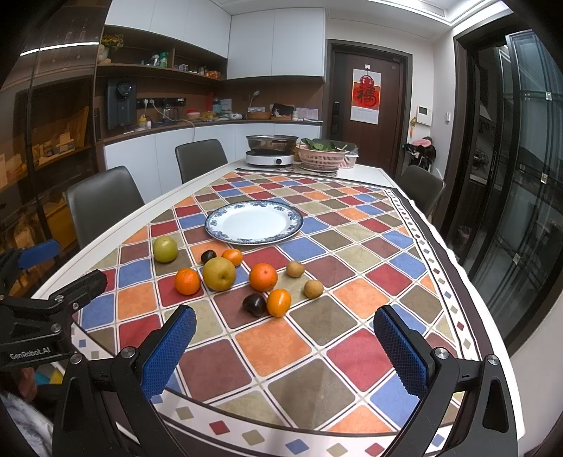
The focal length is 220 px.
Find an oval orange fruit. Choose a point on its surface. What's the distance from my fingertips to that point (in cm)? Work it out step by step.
Where the fingertips would meet: pixel (286, 302), depth ≈ 12.9 cm
Oval orange fruit: pixel (278, 302), depth ≈ 26.0 cm
Ahead = object depth - fingertip depth = 26.0 - 12.9 = 13.1 cm
Right of the fingertips ≈ -0.9 cm
Down from the fingertips ≈ 3.7 cm
Total distance = sqrt(ahead^2 + right^2 + down^2) = sqrt(13.1^2 + (-0.9)^2 + 3.7^2) = 13.6 cm
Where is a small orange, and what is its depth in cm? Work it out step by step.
Location: (263, 276)
Edge pixels: (249, 277), (277, 277)
Apparent size = 277 - 249 = 28 px
True size ≈ 3.9 cm
Depth = focal length * true size / apparent size = 220 * 3.9 / 28 = 30.6 cm
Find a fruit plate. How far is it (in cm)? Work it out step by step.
Location: (257, 221)
Edge pixels: (205, 222), (303, 222)
Apparent size = 303 - 205 = 98 px
True size ≈ 21.7 cm
Depth = focal length * true size / apparent size = 220 * 21.7 / 98 = 48.7 cm
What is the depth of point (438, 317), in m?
0.259
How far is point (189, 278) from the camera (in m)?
0.282
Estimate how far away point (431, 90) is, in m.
1.561
